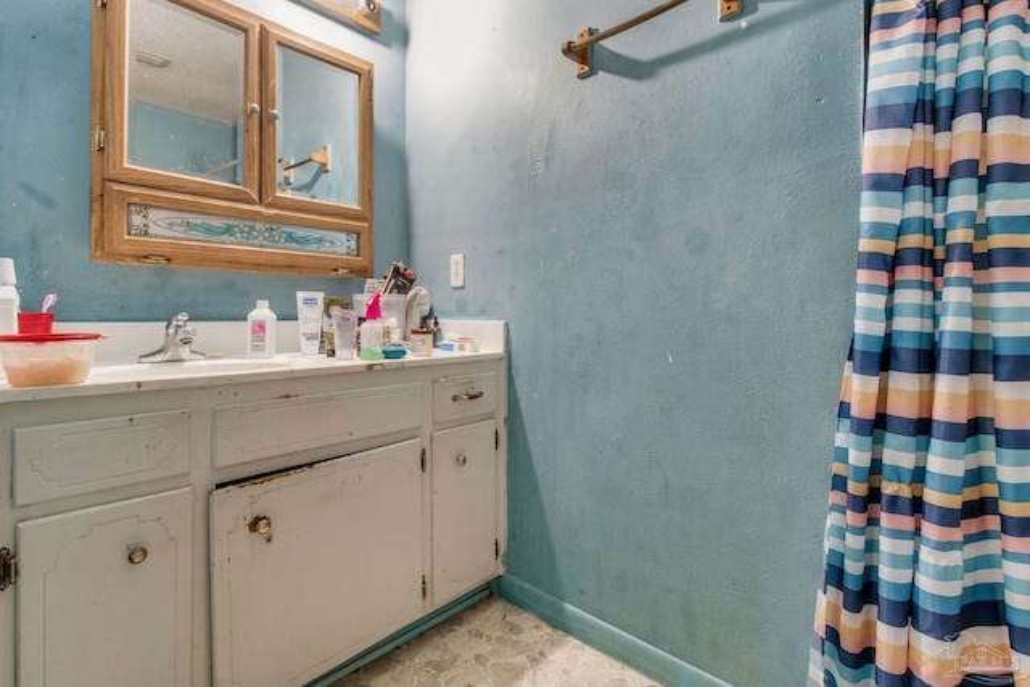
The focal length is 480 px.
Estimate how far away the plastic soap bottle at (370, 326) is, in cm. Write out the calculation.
Opposite edges: (372, 293), (372, 360)
Real span ≈ 18.0 cm
Span in pixels = 360 - 293 = 67 px
Depth = focal length × real span / span in pixels = 480 × 18.0 / 67 = 129.0 cm
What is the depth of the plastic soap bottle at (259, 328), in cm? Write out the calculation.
Opposite edges: (262, 299), (261, 357)
Real span ≈ 16.1 cm
Span in pixels = √((262 - 261)² + (357 - 299)²) = 58 px
Depth = focal length × real span / span in pixels = 480 × 16.1 / 58 = 133.2 cm
